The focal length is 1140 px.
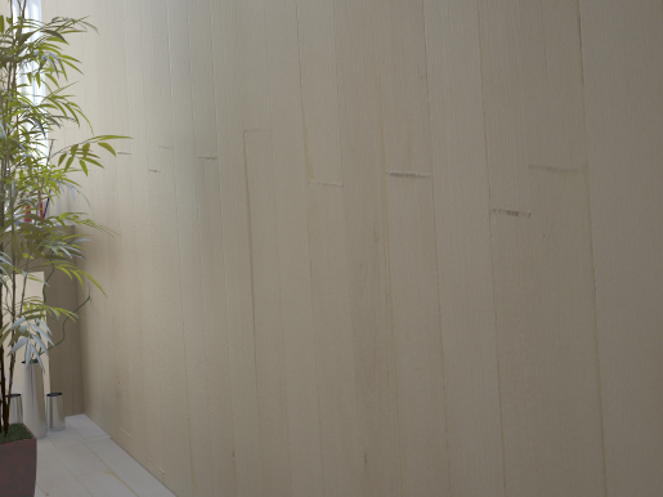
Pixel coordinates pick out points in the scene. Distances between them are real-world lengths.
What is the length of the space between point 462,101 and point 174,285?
5.68 ft

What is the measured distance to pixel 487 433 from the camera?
213 cm

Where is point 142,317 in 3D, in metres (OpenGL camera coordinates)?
(-0.65, -0.23, -3.92)

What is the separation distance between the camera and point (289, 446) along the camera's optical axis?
2925mm

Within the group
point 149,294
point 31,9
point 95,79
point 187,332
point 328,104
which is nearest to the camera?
point 328,104

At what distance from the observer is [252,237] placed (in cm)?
299

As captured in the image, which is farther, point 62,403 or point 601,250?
point 62,403

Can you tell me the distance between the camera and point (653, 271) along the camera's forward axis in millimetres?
1696

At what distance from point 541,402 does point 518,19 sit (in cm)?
64

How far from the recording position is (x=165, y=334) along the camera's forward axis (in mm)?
3714

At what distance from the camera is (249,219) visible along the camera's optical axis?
3005 millimetres

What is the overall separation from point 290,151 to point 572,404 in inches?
42.3

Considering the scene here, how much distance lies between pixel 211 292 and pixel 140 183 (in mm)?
672

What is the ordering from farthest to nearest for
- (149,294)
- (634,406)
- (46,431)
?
(46,431)
(149,294)
(634,406)

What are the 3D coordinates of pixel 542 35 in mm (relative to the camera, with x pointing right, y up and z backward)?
(343, 344, -1842)

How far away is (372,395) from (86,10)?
2321 millimetres

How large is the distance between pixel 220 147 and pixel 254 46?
37 cm

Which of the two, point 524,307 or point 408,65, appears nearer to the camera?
point 524,307

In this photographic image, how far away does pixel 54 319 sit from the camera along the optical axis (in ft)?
15.3

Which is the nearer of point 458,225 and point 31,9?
point 458,225

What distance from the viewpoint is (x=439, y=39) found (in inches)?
83.0

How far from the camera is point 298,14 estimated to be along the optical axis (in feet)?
8.60

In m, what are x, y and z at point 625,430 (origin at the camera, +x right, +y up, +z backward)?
(0.44, -0.27, -1.80)
